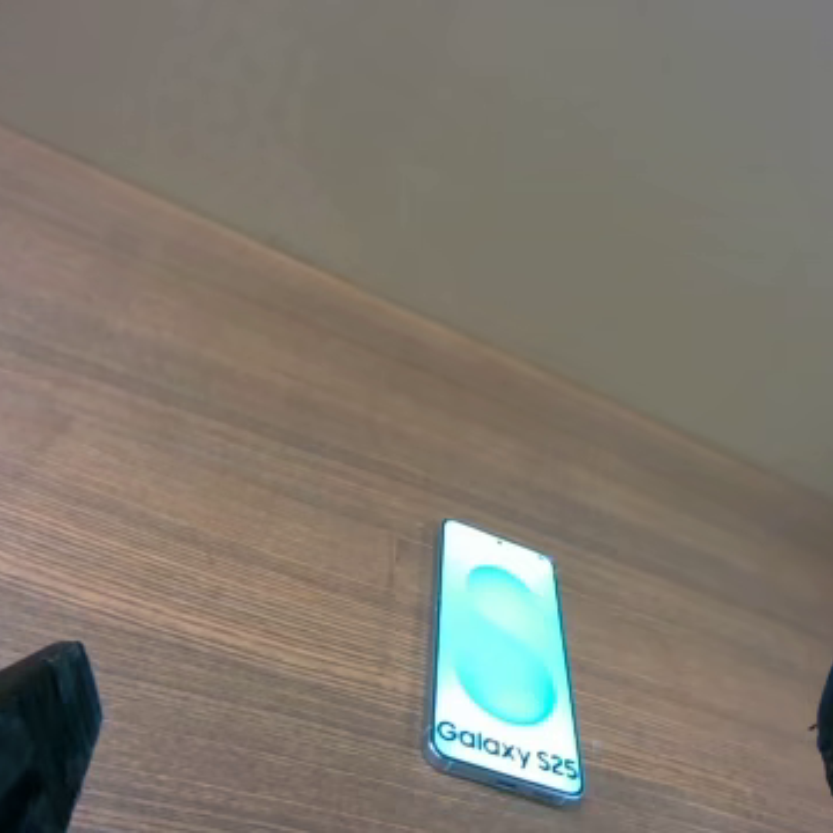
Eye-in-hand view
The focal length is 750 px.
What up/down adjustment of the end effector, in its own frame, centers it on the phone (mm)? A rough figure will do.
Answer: Down by 177 mm.
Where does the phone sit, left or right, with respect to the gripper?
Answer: Right.
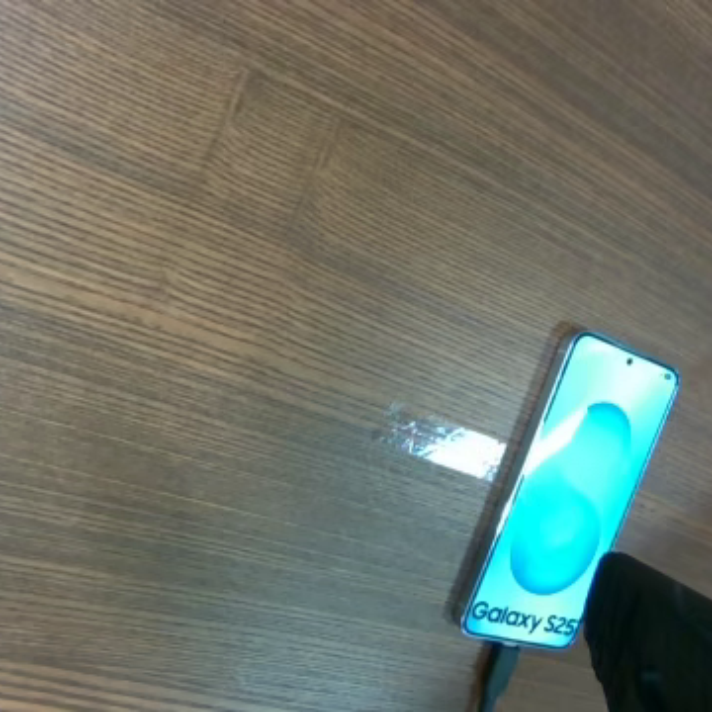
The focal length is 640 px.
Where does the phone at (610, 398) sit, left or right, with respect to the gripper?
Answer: Right.
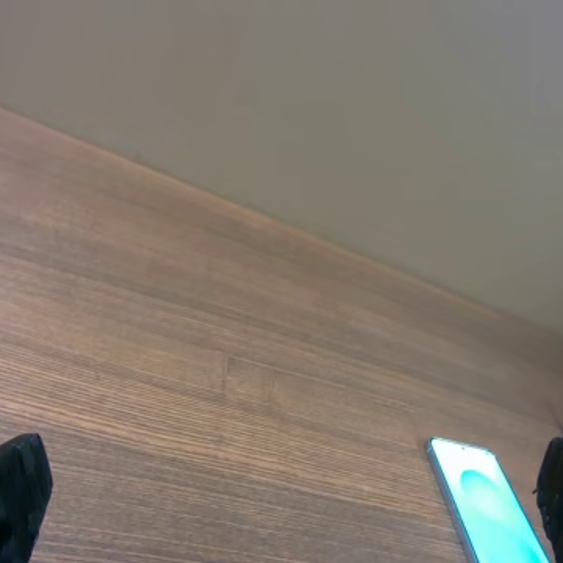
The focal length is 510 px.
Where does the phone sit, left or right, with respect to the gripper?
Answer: Right.
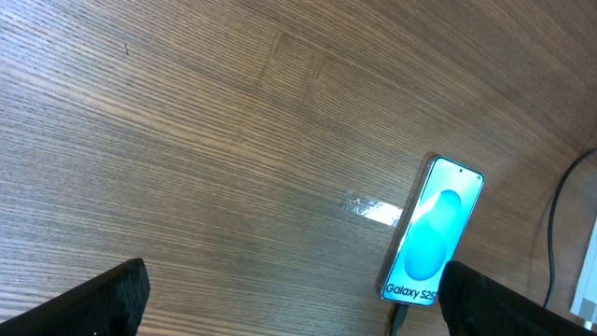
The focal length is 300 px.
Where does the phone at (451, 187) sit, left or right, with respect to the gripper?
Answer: Right.
